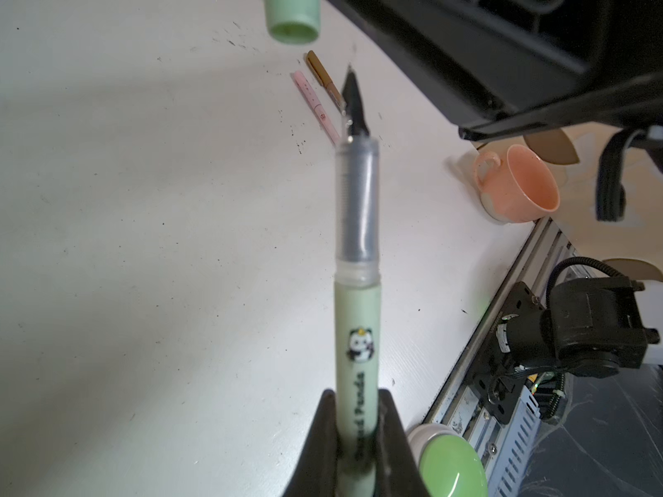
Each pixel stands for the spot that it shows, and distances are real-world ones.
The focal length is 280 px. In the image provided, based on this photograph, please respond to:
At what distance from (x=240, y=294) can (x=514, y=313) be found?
36.0cm

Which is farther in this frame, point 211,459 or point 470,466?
point 470,466

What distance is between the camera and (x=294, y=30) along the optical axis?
0.222 feet

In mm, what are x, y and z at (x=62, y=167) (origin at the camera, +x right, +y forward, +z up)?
(-229, 262, 65)

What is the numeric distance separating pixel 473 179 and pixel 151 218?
1.561 feet

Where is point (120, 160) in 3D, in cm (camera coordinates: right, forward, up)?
(-19.6, 28.1, 7.8)

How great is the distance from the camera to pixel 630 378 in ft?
1.42

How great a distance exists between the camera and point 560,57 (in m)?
0.06

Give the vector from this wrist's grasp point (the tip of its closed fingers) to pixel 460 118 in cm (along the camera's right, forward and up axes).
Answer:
(3.8, 0.1, 9.4)

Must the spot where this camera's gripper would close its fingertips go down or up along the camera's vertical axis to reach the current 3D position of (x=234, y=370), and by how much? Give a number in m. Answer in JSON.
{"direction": "down", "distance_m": 0.048}

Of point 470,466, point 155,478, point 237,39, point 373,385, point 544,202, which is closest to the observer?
point 373,385

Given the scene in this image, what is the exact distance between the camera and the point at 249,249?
29.2 centimetres

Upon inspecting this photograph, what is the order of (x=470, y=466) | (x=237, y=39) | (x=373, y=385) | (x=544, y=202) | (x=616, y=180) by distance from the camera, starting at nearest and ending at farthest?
(x=373, y=385) < (x=616, y=180) < (x=470, y=466) < (x=237, y=39) < (x=544, y=202)

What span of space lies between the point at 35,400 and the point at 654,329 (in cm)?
48.3

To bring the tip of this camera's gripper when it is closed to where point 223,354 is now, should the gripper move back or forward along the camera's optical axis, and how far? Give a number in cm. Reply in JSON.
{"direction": "forward", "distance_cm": 15.7}

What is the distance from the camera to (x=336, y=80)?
435 mm

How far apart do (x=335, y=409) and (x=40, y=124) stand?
348 millimetres

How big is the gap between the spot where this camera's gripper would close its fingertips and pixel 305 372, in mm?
186

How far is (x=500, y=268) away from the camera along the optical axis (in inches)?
16.46

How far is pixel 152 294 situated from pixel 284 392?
138 millimetres

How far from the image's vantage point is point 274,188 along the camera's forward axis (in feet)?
1.07

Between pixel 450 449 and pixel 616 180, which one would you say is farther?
pixel 450 449

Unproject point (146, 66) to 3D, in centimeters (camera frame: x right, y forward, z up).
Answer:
(-20.2, 32.8, 18.9)

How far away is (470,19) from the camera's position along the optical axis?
0.06 metres

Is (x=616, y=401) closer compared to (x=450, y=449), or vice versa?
(x=450, y=449)

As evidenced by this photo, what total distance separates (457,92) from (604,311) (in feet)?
0.97

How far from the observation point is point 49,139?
0.27 meters
